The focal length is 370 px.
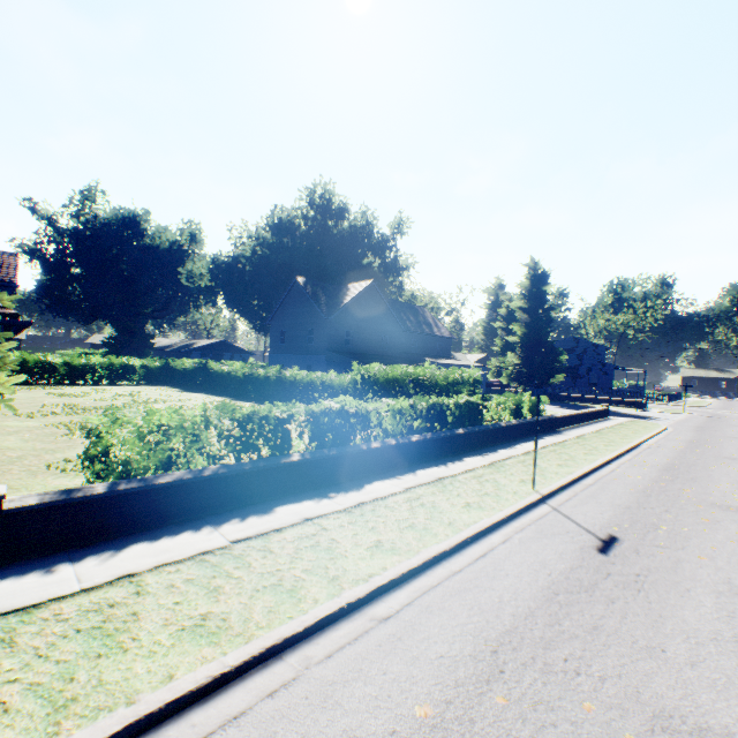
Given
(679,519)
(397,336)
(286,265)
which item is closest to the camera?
(679,519)

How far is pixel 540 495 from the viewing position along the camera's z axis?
329 inches

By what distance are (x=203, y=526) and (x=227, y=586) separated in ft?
5.99

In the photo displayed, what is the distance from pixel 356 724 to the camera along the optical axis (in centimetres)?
292

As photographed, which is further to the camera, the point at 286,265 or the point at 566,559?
the point at 286,265

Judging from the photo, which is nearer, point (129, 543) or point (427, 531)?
point (129, 543)

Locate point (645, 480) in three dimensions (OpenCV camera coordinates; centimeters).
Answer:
(785, 316, 1048)

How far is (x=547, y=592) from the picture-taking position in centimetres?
483

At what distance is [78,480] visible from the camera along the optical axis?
26.3 ft

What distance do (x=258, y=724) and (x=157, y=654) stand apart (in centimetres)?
118

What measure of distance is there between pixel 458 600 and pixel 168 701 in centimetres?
317

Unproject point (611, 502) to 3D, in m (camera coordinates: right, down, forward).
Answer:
(5.58, 3.06, 8.48)

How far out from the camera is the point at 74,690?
2.96m

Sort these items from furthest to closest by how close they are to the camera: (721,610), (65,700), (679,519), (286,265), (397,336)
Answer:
(286,265) → (397,336) → (679,519) → (721,610) → (65,700)

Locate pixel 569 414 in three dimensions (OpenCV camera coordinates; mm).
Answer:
(10793, 2457, 19906)

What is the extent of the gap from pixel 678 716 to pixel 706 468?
41.1 feet

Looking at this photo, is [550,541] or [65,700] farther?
[550,541]

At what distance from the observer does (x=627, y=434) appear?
722 inches

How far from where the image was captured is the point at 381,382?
731 inches

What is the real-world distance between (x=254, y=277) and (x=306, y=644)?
4667cm

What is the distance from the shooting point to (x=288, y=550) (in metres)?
5.32

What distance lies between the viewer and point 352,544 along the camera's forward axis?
5.59 metres

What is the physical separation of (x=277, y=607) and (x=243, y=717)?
1168mm
